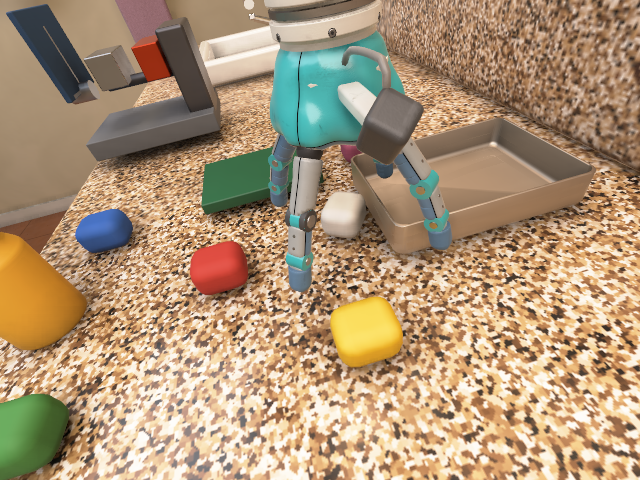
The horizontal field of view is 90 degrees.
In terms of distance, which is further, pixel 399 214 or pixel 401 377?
pixel 399 214

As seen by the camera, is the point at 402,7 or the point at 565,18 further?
the point at 402,7

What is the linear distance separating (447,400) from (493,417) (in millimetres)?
25

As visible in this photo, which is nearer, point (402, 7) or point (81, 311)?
point (81, 311)

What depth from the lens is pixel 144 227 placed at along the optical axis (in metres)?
0.378

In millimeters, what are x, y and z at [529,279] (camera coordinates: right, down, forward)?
(159, 30, 241)

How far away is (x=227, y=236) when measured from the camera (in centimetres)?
34.0

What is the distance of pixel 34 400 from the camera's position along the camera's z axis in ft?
0.650

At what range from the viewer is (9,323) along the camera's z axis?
242mm

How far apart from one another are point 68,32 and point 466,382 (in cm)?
247.9

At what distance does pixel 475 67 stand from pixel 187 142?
477 mm

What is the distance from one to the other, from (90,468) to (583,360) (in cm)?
30.8

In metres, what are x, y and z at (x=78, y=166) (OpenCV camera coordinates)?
(-1.678, -0.511, 2.212)

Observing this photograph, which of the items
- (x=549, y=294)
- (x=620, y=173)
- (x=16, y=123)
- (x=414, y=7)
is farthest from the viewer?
(x=16, y=123)

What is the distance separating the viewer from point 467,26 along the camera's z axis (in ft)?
1.550

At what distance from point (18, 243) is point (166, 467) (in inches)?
7.84

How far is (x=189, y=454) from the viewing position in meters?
0.191

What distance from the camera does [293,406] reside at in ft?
0.662

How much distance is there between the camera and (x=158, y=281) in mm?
306

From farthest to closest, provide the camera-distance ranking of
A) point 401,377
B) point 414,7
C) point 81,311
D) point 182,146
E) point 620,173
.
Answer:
point 414,7 > point 182,146 > point 620,173 > point 81,311 > point 401,377

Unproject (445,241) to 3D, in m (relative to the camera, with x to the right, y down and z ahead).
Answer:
(0.087, 0.001, 0.220)

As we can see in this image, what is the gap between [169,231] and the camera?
0.364m

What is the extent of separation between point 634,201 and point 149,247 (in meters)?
0.471
